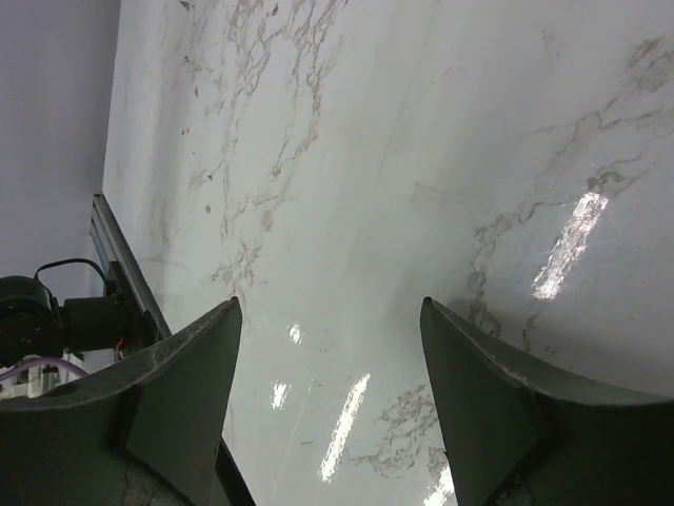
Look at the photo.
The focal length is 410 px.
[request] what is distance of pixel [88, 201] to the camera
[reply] 27.7 inches.
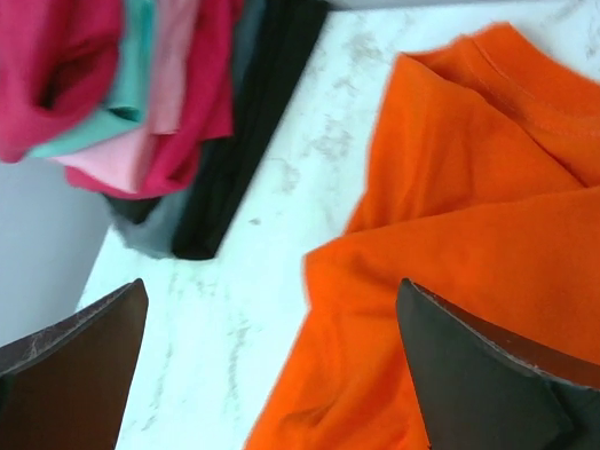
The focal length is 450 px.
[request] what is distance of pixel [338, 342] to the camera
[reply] 9.2 inches.
